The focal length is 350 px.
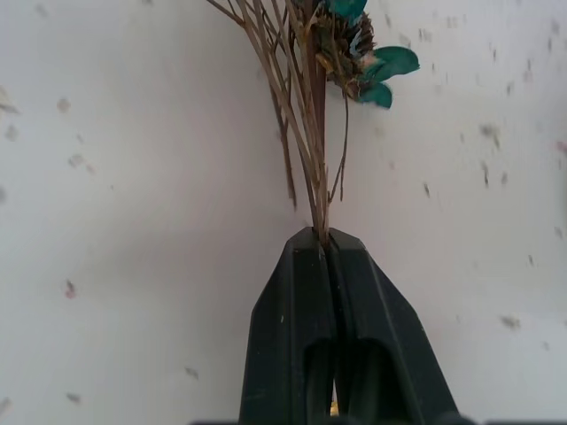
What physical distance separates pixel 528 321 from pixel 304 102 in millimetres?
111

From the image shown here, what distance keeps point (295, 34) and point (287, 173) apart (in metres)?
0.04

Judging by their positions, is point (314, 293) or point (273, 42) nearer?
point (314, 293)

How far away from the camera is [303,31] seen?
0.10m

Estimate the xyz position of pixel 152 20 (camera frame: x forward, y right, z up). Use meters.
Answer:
(0.120, -0.046, 0.068)

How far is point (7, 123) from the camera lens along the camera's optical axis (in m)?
0.11

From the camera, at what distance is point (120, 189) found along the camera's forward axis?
113mm

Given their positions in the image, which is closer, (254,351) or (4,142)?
(254,351)

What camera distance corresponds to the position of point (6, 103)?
11.4 cm

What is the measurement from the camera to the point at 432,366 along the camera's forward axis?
2.37 inches

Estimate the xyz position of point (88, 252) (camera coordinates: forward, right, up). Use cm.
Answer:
(10.8, -6.2, -1.2)

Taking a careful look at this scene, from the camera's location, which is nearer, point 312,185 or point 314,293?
point 314,293

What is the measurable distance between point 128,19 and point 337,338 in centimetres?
12.5

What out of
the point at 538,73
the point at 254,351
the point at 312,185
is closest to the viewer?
the point at 254,351

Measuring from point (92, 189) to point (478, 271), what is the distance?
13.6 centimetres

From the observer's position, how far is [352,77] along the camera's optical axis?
0.11 meters

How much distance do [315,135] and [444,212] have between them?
0.203 feet

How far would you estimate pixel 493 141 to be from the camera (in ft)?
0.45

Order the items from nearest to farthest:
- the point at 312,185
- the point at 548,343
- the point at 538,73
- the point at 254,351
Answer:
1. the point at 254,351
2. the point at 312,185
3. the point at 548,343
4. the point at 538,73

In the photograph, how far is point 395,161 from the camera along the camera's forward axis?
128 mm

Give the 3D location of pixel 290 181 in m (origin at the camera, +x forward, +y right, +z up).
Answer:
(0.117, 0.002, 0.012)

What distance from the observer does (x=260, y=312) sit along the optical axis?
68 mm

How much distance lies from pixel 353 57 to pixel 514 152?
7.9 centimetres
